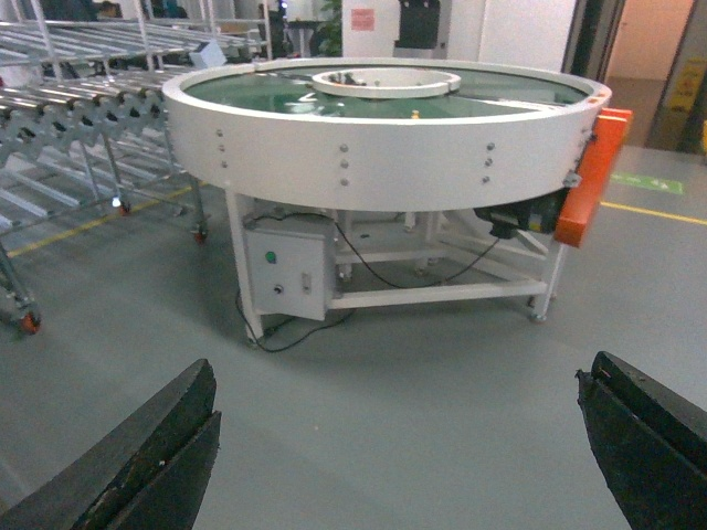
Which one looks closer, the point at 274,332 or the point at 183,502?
the point at 183,502

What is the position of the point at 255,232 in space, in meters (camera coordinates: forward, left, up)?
(1.397, 0.336, 0.137)

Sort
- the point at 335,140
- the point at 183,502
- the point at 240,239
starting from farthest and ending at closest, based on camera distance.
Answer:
1. the point at 240,239
2. the point at 335,140
3. the point at 183,502

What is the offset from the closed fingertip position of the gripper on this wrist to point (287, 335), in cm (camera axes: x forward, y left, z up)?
(160.1, 29.6, -20.2)

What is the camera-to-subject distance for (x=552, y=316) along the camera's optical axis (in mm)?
1814

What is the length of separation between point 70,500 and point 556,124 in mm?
1368

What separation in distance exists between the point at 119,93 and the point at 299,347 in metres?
1.296

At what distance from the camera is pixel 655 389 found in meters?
0.080

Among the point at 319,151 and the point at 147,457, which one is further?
the point at 319,151

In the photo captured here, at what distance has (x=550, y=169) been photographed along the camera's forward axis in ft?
4.240

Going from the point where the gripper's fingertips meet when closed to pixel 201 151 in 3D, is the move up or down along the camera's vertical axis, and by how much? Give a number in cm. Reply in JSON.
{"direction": "up", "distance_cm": 39.8}

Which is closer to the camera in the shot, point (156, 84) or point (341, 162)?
point (341, 162)

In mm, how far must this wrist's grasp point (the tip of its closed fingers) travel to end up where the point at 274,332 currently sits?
1663

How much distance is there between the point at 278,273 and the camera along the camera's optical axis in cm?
145.0

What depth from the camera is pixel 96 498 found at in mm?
63

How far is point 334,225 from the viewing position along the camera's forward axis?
1.456 m

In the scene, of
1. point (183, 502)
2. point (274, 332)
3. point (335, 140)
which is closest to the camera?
point (183, 502)

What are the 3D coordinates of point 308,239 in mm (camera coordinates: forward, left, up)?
(1367, 166, 114)

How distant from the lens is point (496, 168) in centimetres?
119.6

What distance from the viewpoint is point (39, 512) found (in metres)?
0.060

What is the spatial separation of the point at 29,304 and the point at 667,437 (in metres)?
2.073

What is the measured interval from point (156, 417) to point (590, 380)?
0.094m

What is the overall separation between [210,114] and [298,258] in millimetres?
486

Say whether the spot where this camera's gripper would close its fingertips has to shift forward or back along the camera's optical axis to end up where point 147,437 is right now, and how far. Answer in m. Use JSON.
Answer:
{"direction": "back", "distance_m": 0.028}

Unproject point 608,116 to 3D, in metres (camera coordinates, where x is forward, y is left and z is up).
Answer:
(1.329, -0.733, 0.480)

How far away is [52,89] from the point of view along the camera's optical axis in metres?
1.844

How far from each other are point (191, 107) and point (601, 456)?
141.5 centimetres
